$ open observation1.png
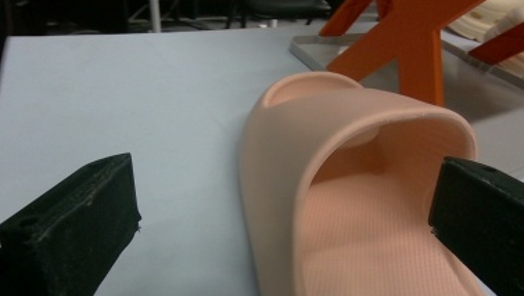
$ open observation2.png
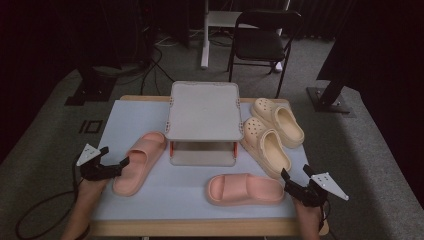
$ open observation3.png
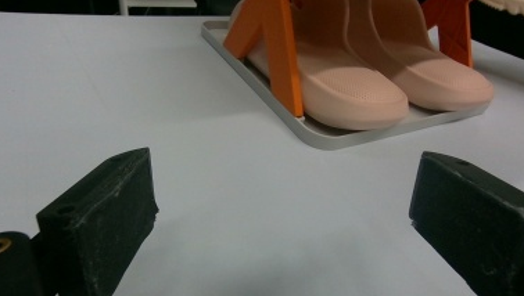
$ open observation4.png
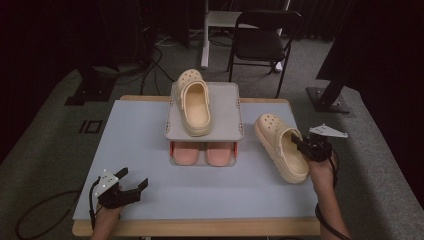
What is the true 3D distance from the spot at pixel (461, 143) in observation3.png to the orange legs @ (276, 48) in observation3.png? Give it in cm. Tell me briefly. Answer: Approximately 18.1 cm.
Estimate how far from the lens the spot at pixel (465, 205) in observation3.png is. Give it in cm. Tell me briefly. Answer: Close to 7.8 cm.
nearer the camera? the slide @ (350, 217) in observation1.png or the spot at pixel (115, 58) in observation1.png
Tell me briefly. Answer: The slide @ (350, 217) in observation1.png, I think.
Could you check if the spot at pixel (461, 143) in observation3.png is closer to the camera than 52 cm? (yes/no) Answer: Yes.
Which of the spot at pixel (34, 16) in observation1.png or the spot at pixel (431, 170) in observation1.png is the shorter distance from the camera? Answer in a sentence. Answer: The spot at pixel (431, 170) in observation1.png is closest.
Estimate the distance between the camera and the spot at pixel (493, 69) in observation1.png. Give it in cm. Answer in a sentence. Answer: It's roughly 38.2 cm from the lens.
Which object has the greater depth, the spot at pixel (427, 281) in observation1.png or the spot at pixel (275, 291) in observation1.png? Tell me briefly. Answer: The spot at pixel (427, 281) in observation1.png, by depth.
